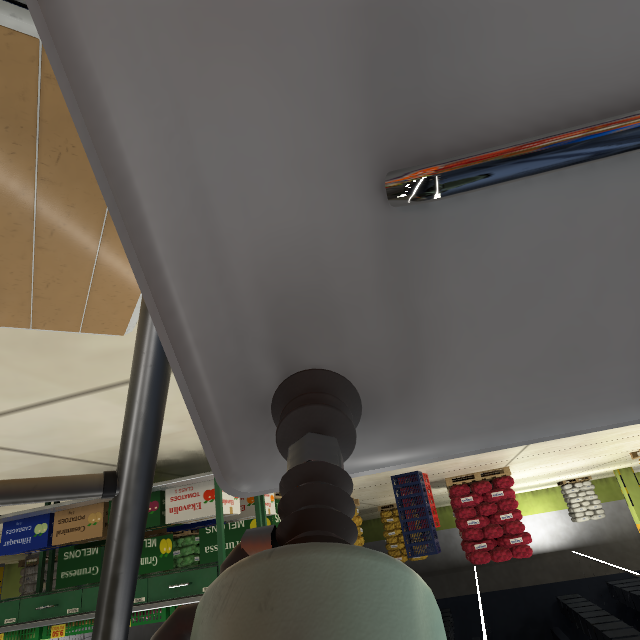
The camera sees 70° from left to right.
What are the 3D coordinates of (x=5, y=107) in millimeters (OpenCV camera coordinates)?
(-373, -252, 535)

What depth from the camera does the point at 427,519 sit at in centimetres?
606.1

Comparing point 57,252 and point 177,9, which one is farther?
point 57,252

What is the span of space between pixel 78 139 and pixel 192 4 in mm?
600

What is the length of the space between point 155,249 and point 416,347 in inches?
2.75

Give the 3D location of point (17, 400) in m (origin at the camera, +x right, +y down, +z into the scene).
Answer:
(-1.160, 0.309, 1.734)

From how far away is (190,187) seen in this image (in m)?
0.10

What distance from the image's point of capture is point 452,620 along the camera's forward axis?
24.34 m

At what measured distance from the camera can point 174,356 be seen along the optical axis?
125 mm

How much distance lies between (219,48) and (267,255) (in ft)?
0.15

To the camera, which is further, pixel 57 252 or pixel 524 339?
pixel 57 252

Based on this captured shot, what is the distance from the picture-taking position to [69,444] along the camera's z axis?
2396 millimetres

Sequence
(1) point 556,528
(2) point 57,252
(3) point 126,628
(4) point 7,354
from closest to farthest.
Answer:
(3) point 126,628
(2) point 57,252
(4) point 7,354
(1) point 556,528

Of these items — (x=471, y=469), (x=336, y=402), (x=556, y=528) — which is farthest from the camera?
(x=556, y=528)

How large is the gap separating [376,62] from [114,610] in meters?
0.80

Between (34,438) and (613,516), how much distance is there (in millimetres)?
30927

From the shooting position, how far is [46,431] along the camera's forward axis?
2135 millimetres

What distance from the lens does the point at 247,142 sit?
0.10 metres

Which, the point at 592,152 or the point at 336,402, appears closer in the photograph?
the point at 592,152

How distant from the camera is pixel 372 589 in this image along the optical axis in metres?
0.06

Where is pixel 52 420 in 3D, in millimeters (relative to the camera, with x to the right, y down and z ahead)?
(-1187, 446, 2006)

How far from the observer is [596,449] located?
7.79 meters

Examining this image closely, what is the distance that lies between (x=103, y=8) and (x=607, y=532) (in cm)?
3191.2
